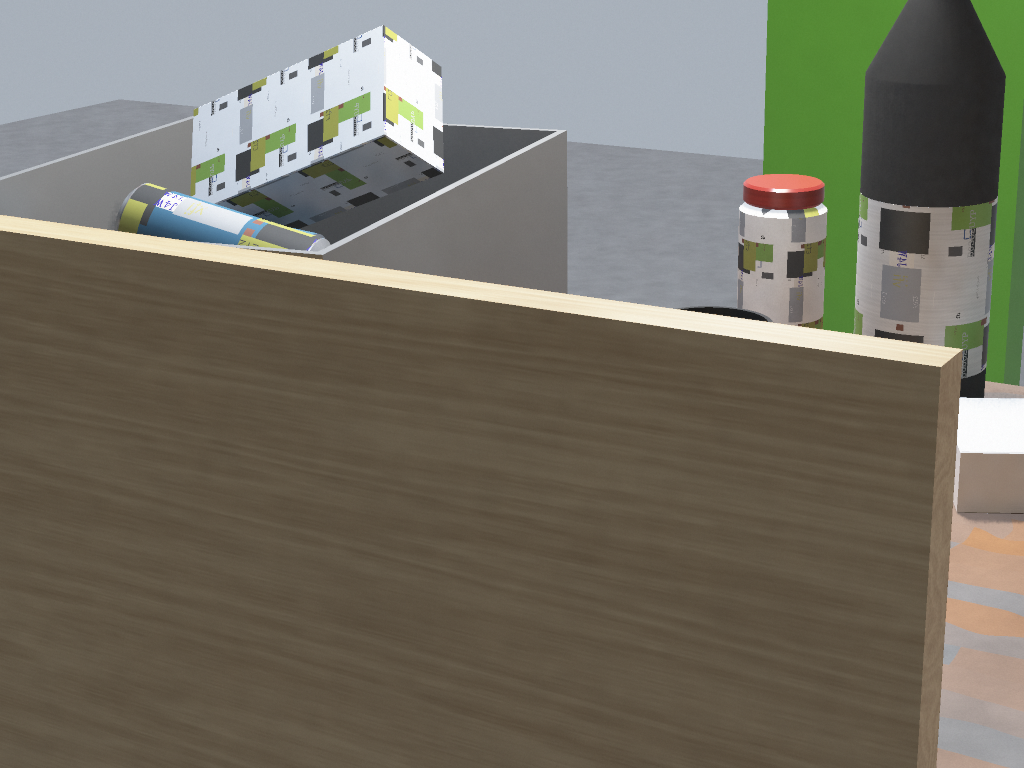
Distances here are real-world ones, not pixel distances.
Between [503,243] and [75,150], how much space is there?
5321 mm

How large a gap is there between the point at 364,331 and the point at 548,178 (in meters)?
0.724

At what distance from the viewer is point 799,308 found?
1.333 m

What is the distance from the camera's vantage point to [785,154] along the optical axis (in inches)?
104.89

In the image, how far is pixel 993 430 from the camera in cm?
112.4

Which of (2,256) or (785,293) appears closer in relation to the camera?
(2,256)

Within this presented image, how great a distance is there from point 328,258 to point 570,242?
3.973 m

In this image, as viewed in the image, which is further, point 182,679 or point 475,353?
point 182,679

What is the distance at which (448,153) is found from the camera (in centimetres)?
140.6

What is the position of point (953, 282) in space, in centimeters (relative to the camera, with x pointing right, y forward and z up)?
(28.2, 119.4, 6.5)

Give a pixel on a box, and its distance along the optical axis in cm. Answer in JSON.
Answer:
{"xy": [323, 133], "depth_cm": 123.8}

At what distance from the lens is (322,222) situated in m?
1.462

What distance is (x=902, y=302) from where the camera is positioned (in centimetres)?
120.3

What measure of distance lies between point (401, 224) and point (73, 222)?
0.311 m

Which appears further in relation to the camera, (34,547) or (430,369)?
(34,547)

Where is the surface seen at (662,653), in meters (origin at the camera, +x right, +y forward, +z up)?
(0.049, 0.610, -0.088)

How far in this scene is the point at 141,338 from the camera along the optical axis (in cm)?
69.2

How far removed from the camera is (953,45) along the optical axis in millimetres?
1159
